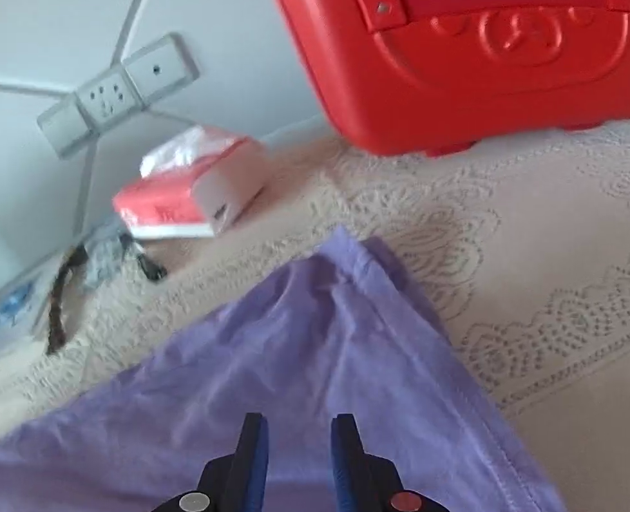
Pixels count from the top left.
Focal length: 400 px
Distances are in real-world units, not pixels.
dist the spot at (394, 106) to the spot at (169, 275)? No need to be exact. Say it as you would aloud.
=> eight inches
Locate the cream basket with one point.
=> not in the image
Locate the red plastic case with one point.
=> (455, 11)
Give the pixel coordinates of a lilac garment.
=> (242, 391)
Does the spot at (265, 399) lie beyond 8.4 inches of the camera? (Y/N)
=> N
